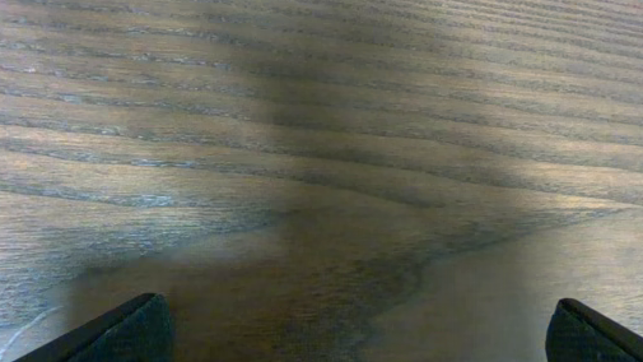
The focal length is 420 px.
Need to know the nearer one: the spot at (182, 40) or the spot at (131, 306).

spot at (131, 306)

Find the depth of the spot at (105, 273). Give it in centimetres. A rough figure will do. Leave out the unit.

10

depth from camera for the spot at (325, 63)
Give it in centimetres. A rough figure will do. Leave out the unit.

12

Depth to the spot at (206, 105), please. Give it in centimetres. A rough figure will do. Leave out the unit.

11

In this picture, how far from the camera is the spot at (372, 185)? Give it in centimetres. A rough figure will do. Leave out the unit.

12

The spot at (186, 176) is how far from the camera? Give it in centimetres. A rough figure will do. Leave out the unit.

11

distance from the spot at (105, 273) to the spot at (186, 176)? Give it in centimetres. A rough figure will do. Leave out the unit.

3

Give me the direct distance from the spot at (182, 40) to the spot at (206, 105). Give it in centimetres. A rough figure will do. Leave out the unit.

2

